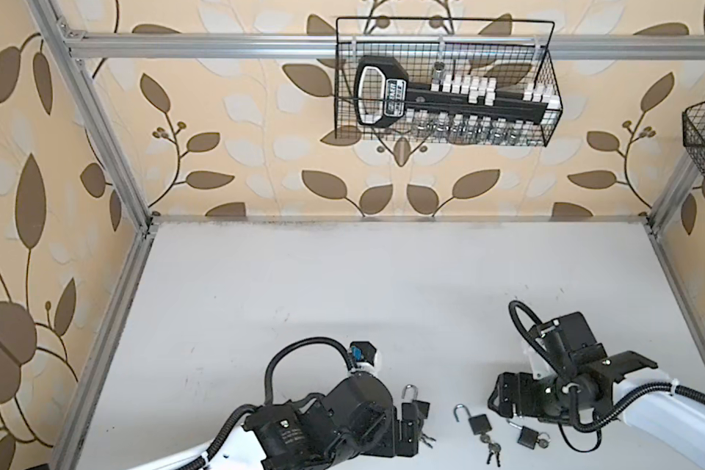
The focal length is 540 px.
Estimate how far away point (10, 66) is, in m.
0.835
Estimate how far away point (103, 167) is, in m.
1.125
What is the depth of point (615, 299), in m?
1.098
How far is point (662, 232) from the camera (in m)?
1.253
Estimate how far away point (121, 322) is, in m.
1.078
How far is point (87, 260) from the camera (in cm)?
105.4
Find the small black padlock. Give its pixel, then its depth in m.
(479, 424), 0.916 m
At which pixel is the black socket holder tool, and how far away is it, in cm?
(466, 107), 83.3 cm
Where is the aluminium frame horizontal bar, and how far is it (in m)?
(80, 46), 0.929 m
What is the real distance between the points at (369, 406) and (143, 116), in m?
0.791
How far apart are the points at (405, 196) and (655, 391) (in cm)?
74.7
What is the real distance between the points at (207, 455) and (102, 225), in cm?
79.0
